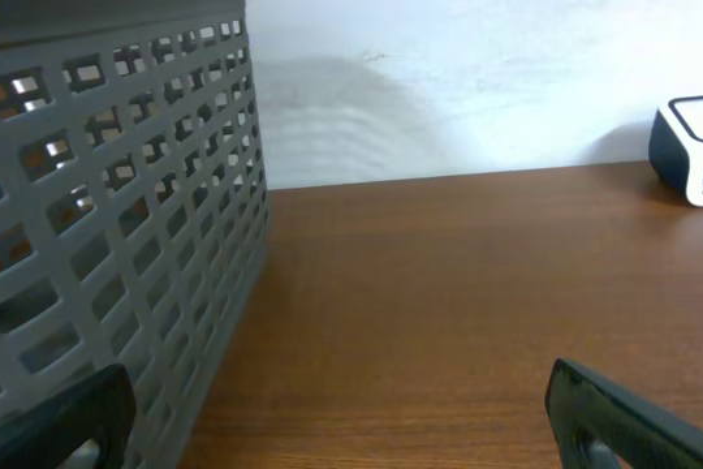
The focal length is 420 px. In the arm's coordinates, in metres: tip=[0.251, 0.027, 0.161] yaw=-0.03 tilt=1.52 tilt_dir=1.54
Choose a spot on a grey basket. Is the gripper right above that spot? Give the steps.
Grey basket: pixel (98, 186)
Spot straight below the gripper: below the picture
Offset right in the picture ≈ -0.102 m
Offset up in the picture ≈ 0.101 m
Picture right, in the arm's axes = (cos(yaw), sin(yaw)) = (cos(-0.03), sin(-0.03)) = (1.000, -0.030)
Picture up, in the arm's axes = (-sin(yaw), cos(yaw)) = (0.030, 1.000)
Move = offset right × picture right + offset up × picture up = -0.102 × (1.000, -0.030) + 0.101 × (0.030, 1.000) = (-0.099, 0.104) m
Target = tip + move = (0.251, 0.027) + (-0.099, 0.104) = (0.152, 0.131) m
Distance to move = √((-0.099)² + 0.104²) = 0.144 m
Lined up (within 0.02 m)? 0.144 ≥ 0.02, so no
